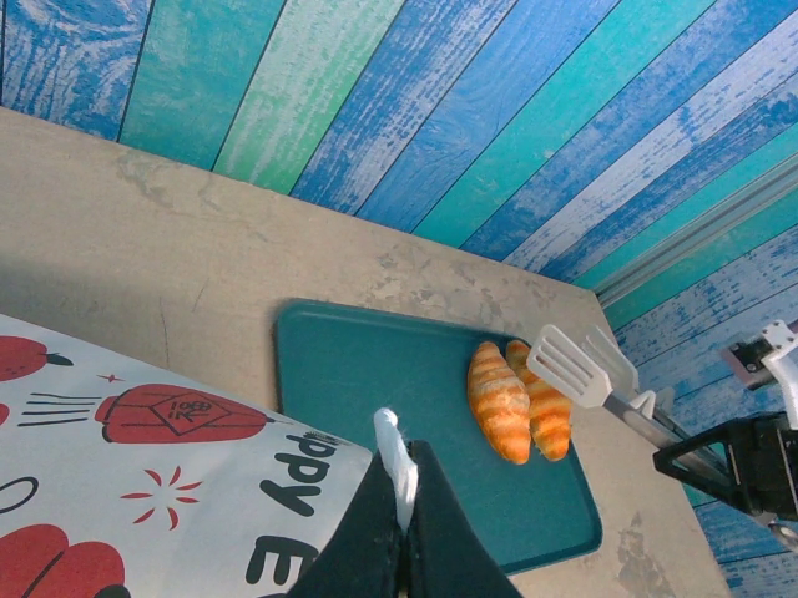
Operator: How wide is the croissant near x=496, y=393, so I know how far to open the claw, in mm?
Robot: roughly 62mm
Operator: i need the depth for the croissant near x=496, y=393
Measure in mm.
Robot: The croissant near x=496, y=393 sits about 529mm away.
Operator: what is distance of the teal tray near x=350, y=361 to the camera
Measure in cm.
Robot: I'd estimate 48.9cm.
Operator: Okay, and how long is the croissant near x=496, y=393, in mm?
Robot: Around 130mm long.
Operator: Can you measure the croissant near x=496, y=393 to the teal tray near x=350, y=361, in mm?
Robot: About 164mm.
